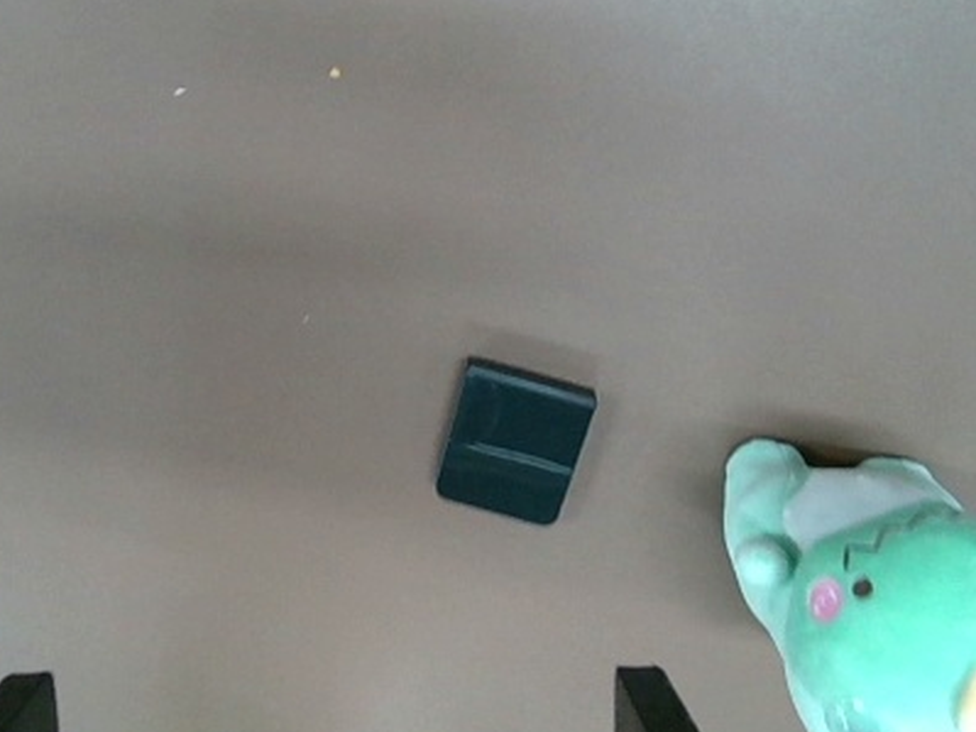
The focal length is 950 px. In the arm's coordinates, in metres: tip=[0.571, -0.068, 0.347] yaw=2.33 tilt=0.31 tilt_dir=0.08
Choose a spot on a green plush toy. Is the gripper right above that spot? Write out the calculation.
Green plush toy: pixel (918, 630)
Spot straight below the gripper: (504, 222)
Gap right in the picture ≈ 0.168 m
Gap up in the picture ≈ -0.110 m
Picture right, in the arm's axes = (cos(yaw), sin(yaw)) = (cos(2.33), sin(2.33)) = (-0.688, 0.725)
Picture up, in the arm's axes = (-sin(yaw), cos(yaw)) = (-0.725, -0.688)
Move = gap right × picture right + gap up × picture up = 0.168 × (-0.688, 0.725) + (-0.110) × (-0.725, -0.688) = (-0.036, 0.197) m
Target = tip + move = (0.571, -0.068) + (-0.036, 0.197) = (0.535, 0.129) m
Distance to move = √((-0.036)² + 0.197²) = 0.200 m
Lined up (within 0.02 m)? 0.200 ≥ 0.02, so no
